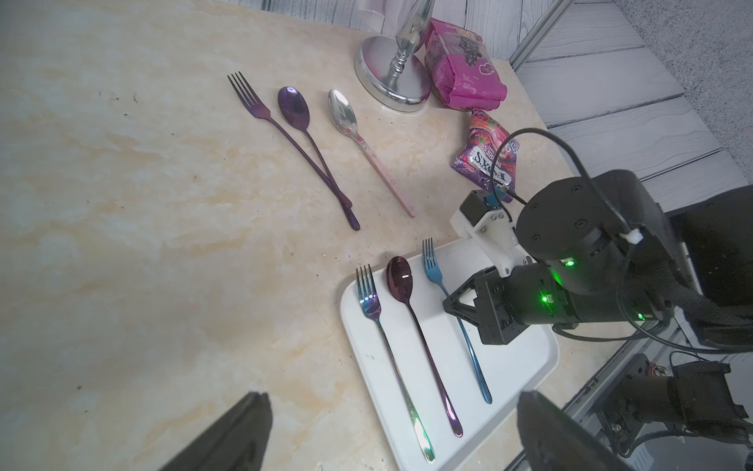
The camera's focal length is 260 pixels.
fingertips to the loose purple fork at (286, 135) along approach axis - 12 inches
sideways alignment to the loose purple spoon at (297, 110) - Left: 4 inches
gripper line to the loose purple fork at (286, 135), vertical (wrist cam) - Up: 2 inches
fingertip plane to the silver spoon at (344, 114) - 14 inches
